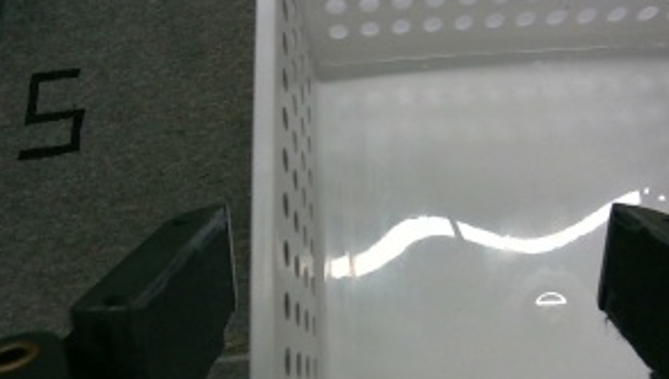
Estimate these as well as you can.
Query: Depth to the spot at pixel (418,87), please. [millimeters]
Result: 241 millimeters.
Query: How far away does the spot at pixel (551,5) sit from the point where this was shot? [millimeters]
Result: 222 millimeters.
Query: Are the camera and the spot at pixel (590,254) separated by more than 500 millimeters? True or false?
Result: False.
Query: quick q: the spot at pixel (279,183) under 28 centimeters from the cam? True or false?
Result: True.
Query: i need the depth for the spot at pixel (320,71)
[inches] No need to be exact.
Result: 10 inches.
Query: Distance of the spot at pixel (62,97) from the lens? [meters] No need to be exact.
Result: 1.08 meters.
